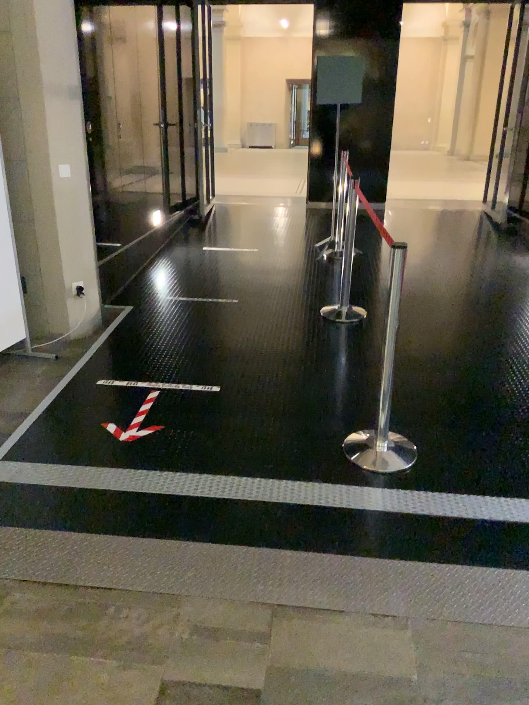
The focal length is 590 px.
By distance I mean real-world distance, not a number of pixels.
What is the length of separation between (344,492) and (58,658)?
49.8 inches

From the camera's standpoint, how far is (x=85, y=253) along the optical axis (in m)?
4.32

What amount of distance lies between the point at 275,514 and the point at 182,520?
38cm

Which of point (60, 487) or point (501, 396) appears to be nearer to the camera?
point (60, 487)

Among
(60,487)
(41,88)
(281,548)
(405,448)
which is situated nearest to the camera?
(281,548)

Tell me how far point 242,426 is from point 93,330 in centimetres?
197

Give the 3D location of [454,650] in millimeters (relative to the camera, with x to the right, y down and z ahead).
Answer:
(601, 960, 1840)

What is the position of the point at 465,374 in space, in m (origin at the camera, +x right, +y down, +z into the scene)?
(1.21, 0.18, 3.51)

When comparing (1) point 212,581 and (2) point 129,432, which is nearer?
(1) point 212,581

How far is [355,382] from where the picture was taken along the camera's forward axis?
345cm

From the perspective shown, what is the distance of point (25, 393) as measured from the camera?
353cm

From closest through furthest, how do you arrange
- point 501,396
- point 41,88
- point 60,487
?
point 60,487 < point 501,396 < point 41,88

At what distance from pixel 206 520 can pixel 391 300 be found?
120cm

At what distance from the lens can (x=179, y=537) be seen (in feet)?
7.48

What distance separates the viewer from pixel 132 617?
6.34 ft

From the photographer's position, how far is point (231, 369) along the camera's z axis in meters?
3.66

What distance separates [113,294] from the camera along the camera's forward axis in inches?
196

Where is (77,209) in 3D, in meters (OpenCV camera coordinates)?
(-1.33, -0.97, 4.17)

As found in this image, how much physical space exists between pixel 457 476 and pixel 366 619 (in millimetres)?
944

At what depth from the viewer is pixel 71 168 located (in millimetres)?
4031

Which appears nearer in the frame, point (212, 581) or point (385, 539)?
point (212, 581)

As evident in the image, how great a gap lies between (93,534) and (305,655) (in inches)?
37.5

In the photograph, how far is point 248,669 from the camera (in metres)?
1.76
